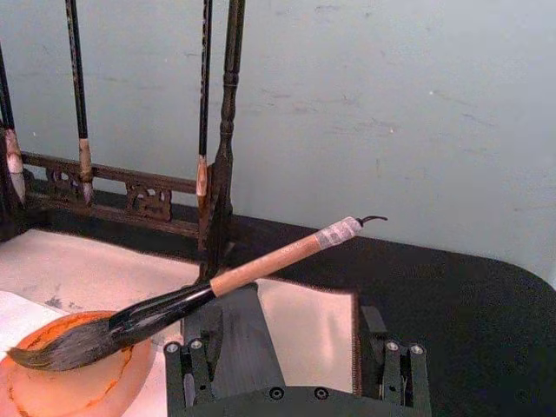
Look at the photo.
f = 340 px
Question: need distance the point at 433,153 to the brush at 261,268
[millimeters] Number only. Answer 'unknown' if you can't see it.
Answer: 318

